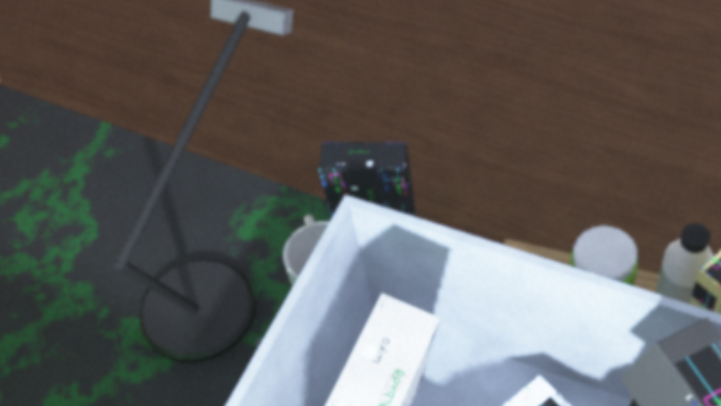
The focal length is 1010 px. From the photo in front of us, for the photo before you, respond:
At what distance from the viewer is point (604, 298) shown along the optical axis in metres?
0.950

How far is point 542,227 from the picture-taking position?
201.4cm

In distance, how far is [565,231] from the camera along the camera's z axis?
2.002 m

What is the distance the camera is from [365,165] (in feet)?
3.616

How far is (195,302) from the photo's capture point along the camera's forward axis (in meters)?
1.219

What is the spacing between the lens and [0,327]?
1.254 metres

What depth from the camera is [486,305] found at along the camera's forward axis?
106.6 centimetres

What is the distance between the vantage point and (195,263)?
1252 mm
